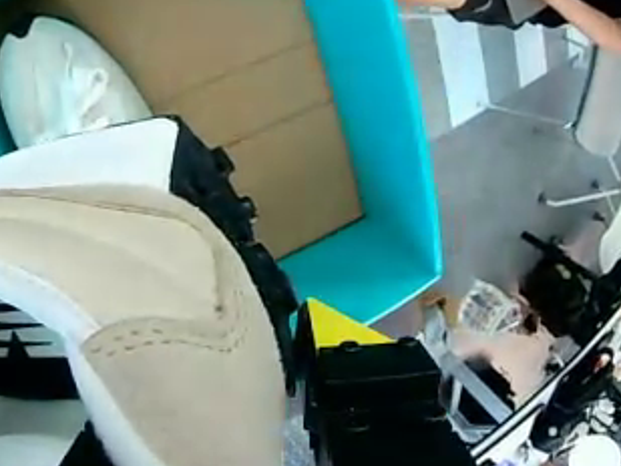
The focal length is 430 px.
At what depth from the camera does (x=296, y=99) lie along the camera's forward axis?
38.7 centimetres

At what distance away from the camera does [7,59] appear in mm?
221

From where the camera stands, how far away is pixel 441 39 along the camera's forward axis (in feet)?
4.36

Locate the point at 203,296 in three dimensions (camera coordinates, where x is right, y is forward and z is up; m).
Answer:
(-0.021, 0.081, -0.013)

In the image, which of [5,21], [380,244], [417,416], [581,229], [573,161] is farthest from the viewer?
[581,229]

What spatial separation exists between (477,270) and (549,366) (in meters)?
2.19

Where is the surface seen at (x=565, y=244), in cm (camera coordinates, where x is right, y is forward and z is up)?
(164.8, 239.6, -15.0)

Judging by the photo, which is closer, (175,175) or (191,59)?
(175,175)

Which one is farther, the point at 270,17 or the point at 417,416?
the point at 270,17

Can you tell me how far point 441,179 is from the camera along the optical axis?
63.87 inches

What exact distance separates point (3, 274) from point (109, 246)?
0.02 m

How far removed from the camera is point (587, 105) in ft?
3.81

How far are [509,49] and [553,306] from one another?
1492mm

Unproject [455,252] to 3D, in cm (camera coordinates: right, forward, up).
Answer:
(66.1, 187.0, -10.6)

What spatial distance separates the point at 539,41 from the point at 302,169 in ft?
5.59

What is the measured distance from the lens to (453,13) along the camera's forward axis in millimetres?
724

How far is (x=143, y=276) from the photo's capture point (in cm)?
7.6

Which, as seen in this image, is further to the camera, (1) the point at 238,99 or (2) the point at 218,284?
(1) the point at 238,99

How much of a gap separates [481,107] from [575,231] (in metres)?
1.46

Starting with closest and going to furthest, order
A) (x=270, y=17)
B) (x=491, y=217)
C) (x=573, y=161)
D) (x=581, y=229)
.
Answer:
(x=270, y=17) → (x=491, y=217) → (x=573, y=161) → (x=581, y=229)

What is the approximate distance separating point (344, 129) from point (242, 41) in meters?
0.14

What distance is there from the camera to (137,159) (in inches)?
4.10

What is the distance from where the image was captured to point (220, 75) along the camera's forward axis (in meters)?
0.35
